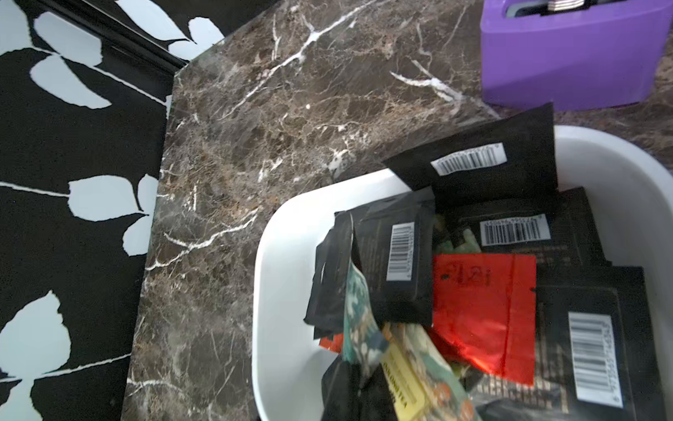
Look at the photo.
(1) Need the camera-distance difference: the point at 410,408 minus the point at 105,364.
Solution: About -0.341 meters
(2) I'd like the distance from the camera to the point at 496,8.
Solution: About 0.150 meters
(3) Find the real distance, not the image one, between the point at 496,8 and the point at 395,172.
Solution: About 0.100 meters
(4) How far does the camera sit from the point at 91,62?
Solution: About 0.491 meters
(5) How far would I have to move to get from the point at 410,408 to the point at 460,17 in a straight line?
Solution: About 0.272 meters
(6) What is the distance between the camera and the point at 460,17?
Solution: About 0.233 meters
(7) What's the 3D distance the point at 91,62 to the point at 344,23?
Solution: About 0.449 meters
